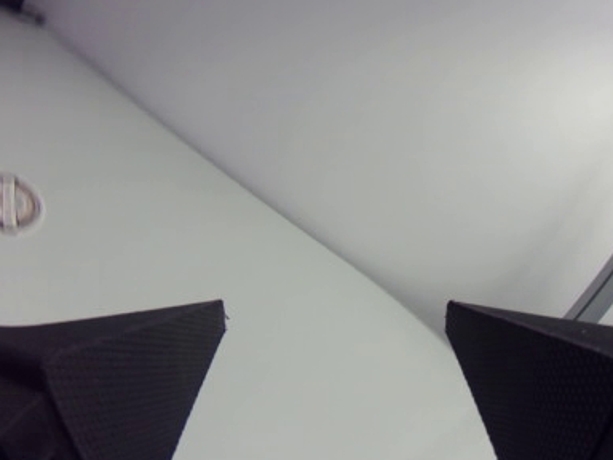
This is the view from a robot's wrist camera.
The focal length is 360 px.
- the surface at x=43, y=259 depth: 272 millimetres
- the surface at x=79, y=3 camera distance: 726 millimetres
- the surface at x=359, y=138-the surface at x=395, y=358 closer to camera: the surface at x=395, y=358
